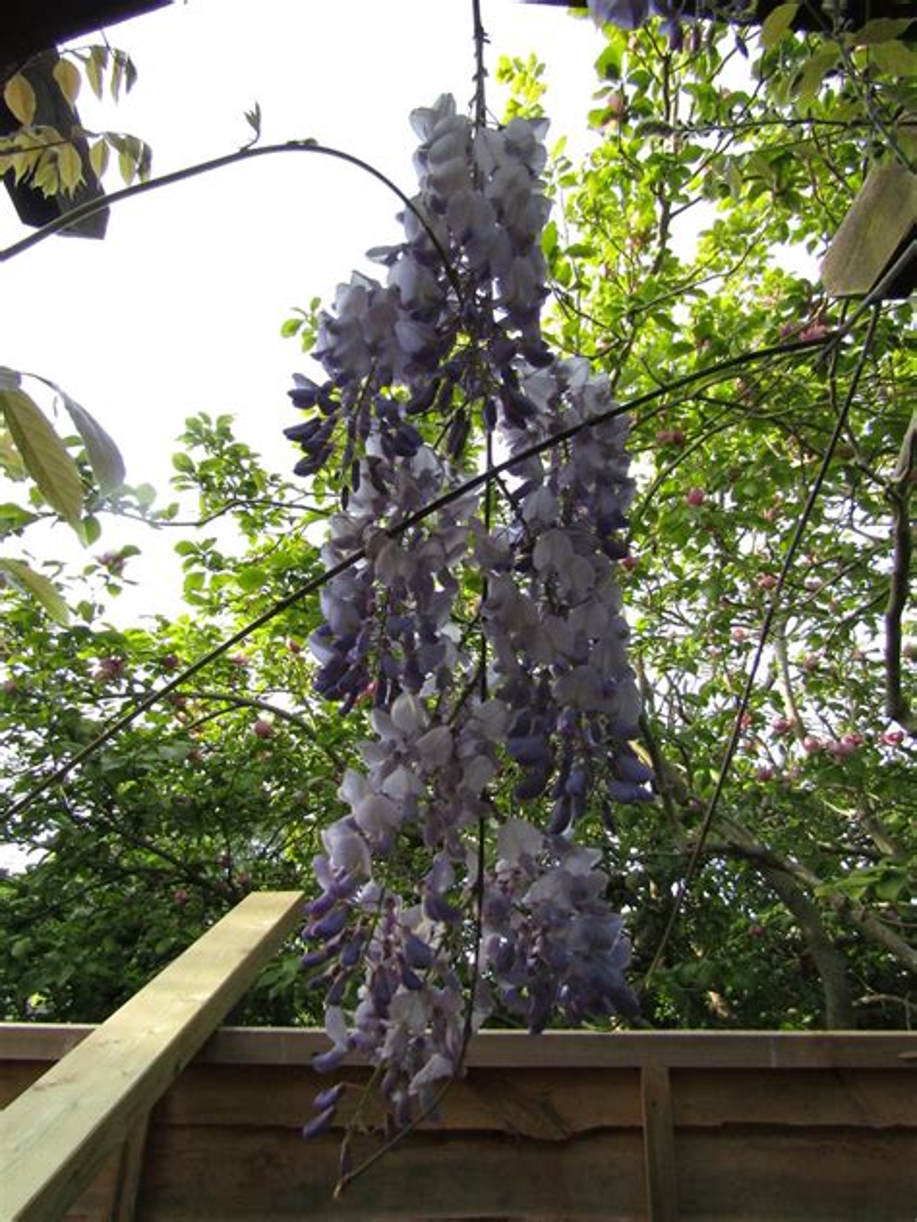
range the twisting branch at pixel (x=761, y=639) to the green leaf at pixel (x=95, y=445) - 43.6 centimeters
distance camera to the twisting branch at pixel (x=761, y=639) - 92.1 centimeters
